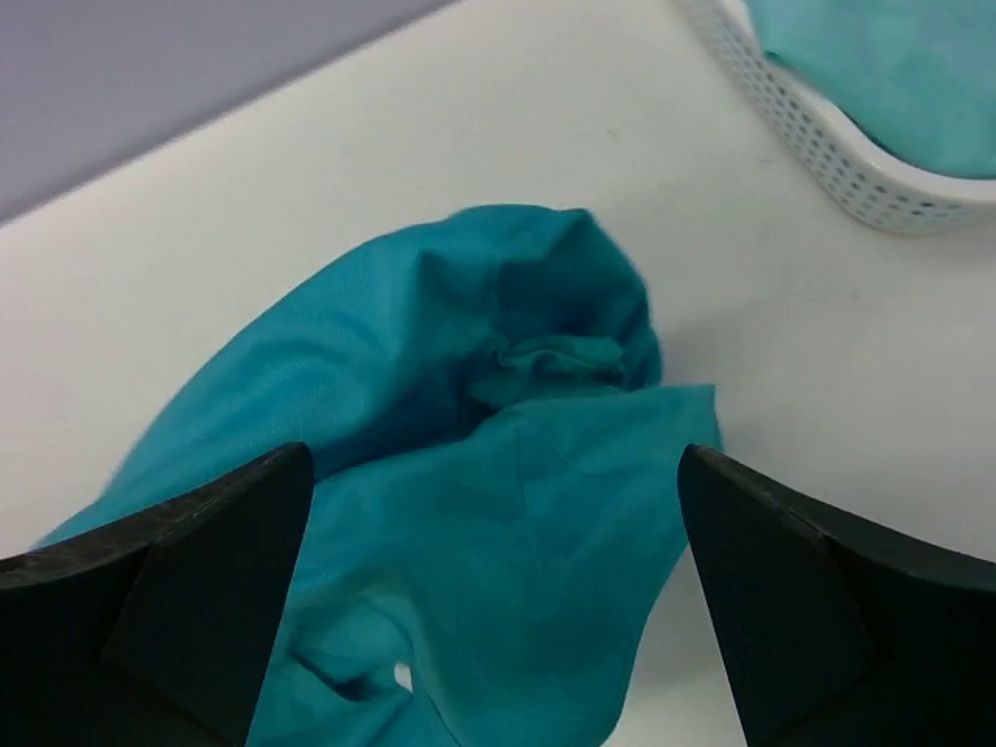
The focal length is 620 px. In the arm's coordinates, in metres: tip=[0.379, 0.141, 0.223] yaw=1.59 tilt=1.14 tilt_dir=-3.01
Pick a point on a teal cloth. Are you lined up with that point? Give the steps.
Teal cloth: pixel (908, 66)
Spot straight below the gripper: (578, 499)
Offset right in the picture ≈ 0.181 m
Offset up in the picture ≈ 0.207 m
Picture right, in the arm's axes = (cos(yaw), sin(yaw)) = (cos(1.59), sin(1.59)) = (-0.019, 1.000)
Picture up, in the arm's axes = (-sin(yaw), cos(yaw)) = (-1.000, -0.019)
Move = offset right · picture right + offset up · picture up = 0.181 · (-0.019, 1.000) + 0.207 · (-1.000, -0.019) = (-0.210, 0.177) m
Target = tip + move = (0.379, 0.141) + (-0.210, 0.177) = (0.169, 0.318) m
Length of the move = √((-0.210)² + 0.177²) = 0.275 m
Lined up (within 0.02 m)? 0.275 ≥ 0.02, so no
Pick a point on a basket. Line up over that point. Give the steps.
Basket: pixel (887, 193)
Spot straight below the gripper: (578, 499)
Offset right in the picture ≈ 0.173 m
Offset up in the picture ≈ 0.152 m
Picture right, in the arm's axes = (cos(yaw), sin(yaw)) = (cos(1.59), sin(1.59)) = (-0.019, 1.000)
Picture up, in the arm's axes = (-sin(yaw), cos(yaw)) = (-1.000, -0.019)
Move = offset right · picture right + offset up · picture up = 0.173 · (-0.019, 1.000) + 0.152 · (-1.000, -0.019) = (-0.155, 0.170) m
Target = tip + move = (0.379, 0.141) + (-0.155, 0.170) = (0.224, 0.311) m
Length of the move = √((-0.155)² + 0.170²) = 0.230 m
Lined up already (within 0.02 m)? 0.230 ≥ 0.02, so no
